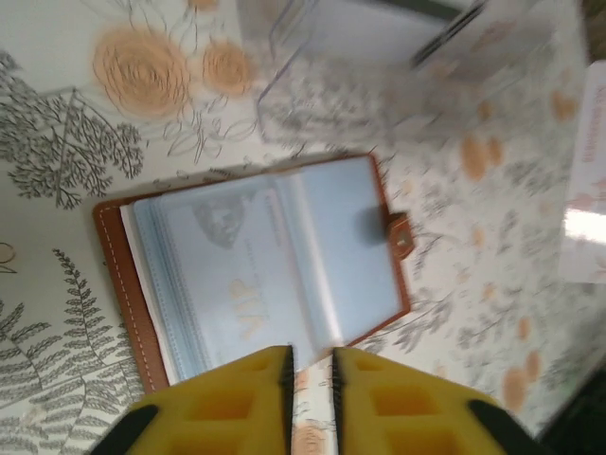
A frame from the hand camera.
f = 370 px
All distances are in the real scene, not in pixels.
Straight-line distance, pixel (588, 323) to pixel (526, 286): 15.4 cm.
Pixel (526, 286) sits 34.7 cm from the camera.
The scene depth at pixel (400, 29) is 19.2 cm.
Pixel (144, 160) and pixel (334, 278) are 10.8 cm apart.
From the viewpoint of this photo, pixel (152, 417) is 6.0 cm away.
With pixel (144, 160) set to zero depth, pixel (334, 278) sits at 3.8 cm.
